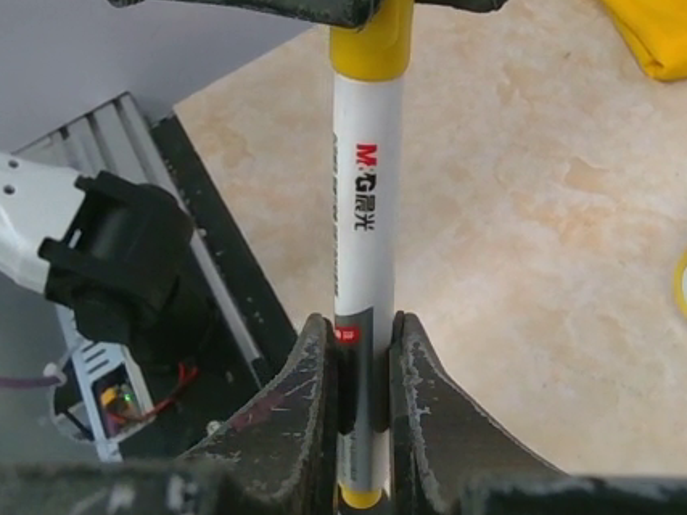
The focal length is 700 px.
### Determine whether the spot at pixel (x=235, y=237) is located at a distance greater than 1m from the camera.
no

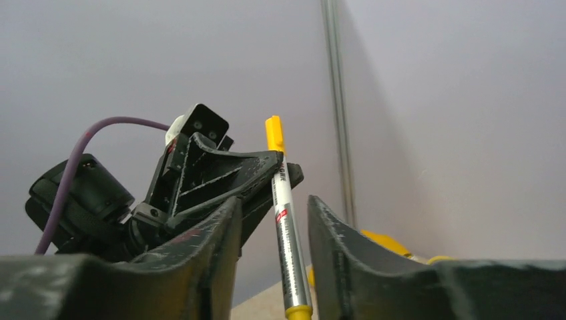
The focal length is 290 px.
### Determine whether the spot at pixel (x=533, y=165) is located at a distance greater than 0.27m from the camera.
yes

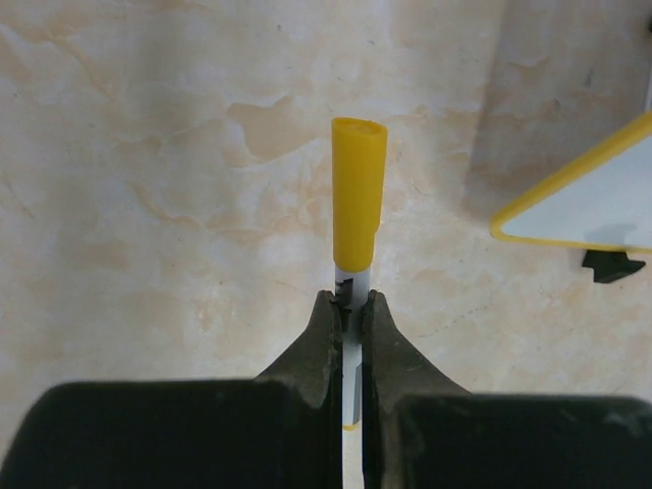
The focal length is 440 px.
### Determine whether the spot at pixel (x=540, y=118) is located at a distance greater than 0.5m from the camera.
no

